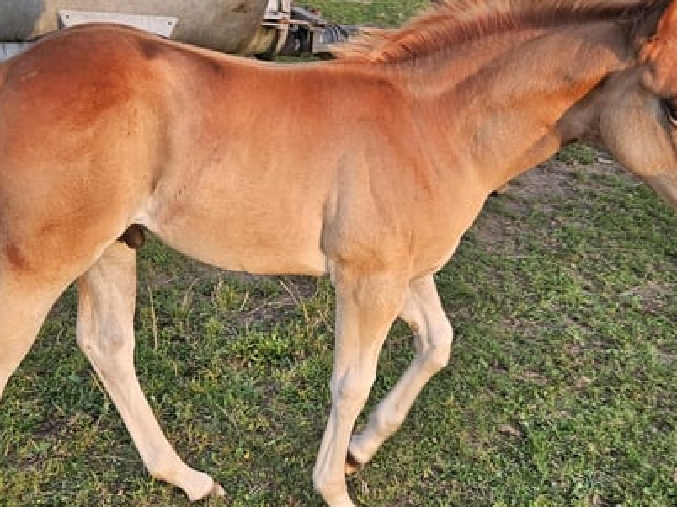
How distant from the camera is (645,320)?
3995mm

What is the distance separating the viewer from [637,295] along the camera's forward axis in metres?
4.25

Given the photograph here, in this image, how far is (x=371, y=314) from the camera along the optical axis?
7.83 feet

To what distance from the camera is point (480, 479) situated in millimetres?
2844

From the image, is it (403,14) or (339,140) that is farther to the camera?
(403,14)

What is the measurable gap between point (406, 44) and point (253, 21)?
3.20m

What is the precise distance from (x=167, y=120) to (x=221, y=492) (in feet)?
4.34

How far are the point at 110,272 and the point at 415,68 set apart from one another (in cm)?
123

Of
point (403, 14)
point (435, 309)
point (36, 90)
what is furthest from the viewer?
point (403, 14)

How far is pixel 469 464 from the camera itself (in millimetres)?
2912

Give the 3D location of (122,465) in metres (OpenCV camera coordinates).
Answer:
(-0.80, 0.78, 2.78)

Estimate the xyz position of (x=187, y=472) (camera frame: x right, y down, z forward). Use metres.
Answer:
(-0.53, 0.77, 2.67)

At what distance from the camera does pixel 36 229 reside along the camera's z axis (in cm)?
207

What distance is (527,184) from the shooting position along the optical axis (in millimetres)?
5749

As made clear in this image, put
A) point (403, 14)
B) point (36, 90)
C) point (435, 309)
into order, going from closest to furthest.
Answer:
point (36, 90)
point (435, 309)
point (403, 14)

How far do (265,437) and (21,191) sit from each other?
1416mm

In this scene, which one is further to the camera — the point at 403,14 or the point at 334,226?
the point at 403,14

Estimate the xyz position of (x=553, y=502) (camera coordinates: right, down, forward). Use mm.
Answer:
(774, 900, 2752)

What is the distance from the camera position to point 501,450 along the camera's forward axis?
3.00m

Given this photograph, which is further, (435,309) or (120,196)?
(435,309)

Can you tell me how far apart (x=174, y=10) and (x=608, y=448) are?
3.77 meters

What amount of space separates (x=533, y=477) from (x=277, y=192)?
1489mm

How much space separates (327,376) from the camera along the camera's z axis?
3365mm
